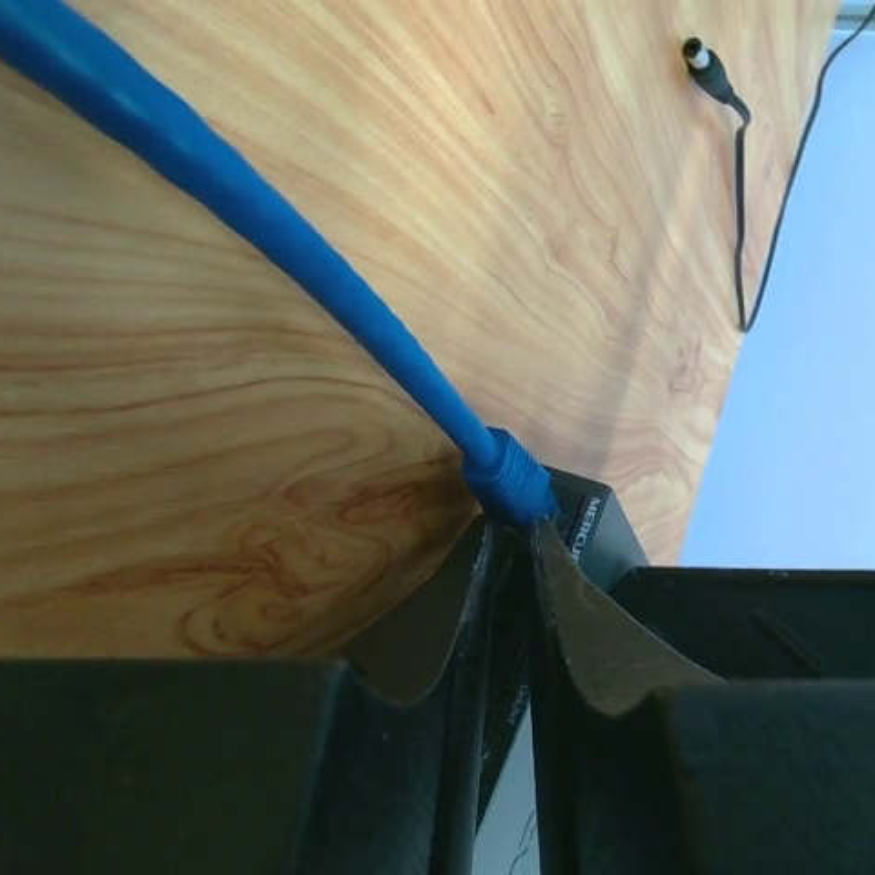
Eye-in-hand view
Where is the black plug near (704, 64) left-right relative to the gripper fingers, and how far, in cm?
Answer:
My estimate is 5.6 centimeters to the right.
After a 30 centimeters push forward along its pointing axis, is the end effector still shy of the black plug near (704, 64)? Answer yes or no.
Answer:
No
